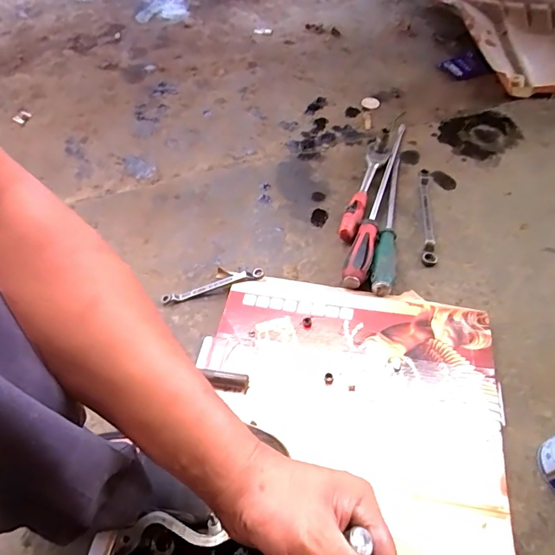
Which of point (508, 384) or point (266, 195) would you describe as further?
point (266, 195)

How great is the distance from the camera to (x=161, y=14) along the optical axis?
3.883 feet

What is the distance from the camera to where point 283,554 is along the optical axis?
247 mm

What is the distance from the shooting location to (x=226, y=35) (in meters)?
1.079

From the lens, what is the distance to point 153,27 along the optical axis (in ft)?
3.682

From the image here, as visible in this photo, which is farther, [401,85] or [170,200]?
[401,85]

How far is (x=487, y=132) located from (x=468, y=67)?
300mm

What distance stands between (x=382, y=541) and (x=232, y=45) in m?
1.073

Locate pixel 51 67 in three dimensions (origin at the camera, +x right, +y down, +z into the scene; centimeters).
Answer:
(-53.0, -49.5, 101.5)

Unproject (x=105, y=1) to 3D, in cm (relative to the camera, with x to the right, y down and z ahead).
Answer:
(-47.8, -76.8, 120.0)

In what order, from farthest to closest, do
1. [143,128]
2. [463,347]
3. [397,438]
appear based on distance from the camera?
[143,128] > [463,347] > [397,438]

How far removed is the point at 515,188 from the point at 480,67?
0.472m

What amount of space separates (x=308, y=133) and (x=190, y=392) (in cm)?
69.3

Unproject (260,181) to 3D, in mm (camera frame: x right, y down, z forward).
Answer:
(-30, -166, 745)

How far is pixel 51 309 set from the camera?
0.260 m

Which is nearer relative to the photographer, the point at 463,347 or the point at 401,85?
the point at 463,347

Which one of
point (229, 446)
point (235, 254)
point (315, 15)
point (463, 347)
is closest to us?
point (229, 446)

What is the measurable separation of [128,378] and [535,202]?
69.7 cm

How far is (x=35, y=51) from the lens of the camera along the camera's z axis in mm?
1051

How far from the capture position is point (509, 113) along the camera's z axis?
2.854 feet

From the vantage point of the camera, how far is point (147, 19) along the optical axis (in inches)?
44.97

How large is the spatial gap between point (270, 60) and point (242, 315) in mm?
728

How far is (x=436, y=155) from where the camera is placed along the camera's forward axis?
2.559 ft
